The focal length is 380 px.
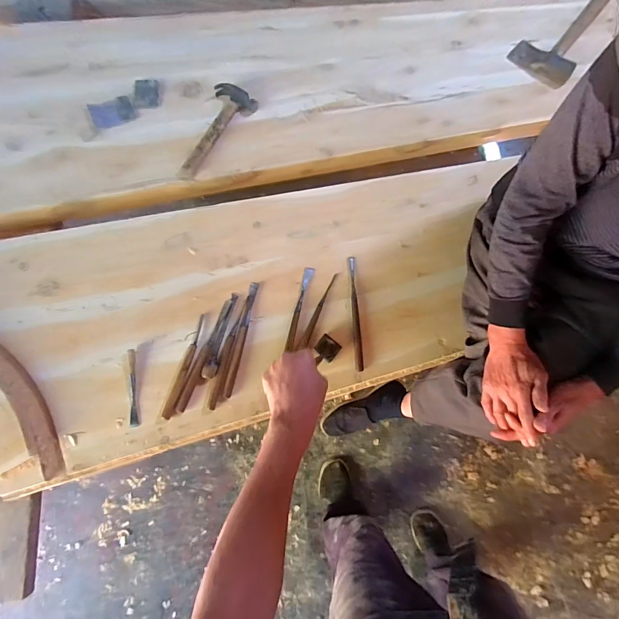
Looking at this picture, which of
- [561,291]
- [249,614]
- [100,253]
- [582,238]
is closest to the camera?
[249,614]

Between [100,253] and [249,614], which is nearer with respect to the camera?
[249,614]

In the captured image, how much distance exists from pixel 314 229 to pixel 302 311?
197 millimetres

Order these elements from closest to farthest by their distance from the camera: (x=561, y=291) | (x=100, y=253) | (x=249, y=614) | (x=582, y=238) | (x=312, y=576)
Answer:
1. (x=249, y=614)
2. (x=582, y=238)
3. (x=561, y=291)
4. (x=100, y=253)
5. (x=312, y=576)

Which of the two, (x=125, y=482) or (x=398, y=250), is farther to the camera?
(x=125, y=482)

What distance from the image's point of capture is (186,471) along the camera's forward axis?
1.367 m

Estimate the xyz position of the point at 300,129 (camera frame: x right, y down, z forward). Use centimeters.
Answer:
(-2.2, -45.6, 96.0)

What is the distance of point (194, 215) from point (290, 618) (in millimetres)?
1344

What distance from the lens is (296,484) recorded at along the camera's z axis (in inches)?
53.88

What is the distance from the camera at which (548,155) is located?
550mm

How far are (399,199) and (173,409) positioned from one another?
69.3cm

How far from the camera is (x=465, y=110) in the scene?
0.965 metres

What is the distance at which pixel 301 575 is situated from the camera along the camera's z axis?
1.311 meters

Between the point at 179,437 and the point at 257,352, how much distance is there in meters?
0.239

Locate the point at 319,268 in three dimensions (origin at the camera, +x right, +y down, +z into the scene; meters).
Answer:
(0.023, -0.095, 0.872)

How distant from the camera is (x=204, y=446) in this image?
4.539 ft

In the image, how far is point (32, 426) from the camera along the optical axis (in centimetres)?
81.1

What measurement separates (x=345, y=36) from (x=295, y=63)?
164 millimetres

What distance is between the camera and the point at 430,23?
1040 millimetres

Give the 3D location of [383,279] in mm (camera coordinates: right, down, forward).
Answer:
(171, -70, 881)

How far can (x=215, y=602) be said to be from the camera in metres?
0.381

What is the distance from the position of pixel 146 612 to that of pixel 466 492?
1173 millimetres

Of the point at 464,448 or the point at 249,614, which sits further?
the point at 464,448
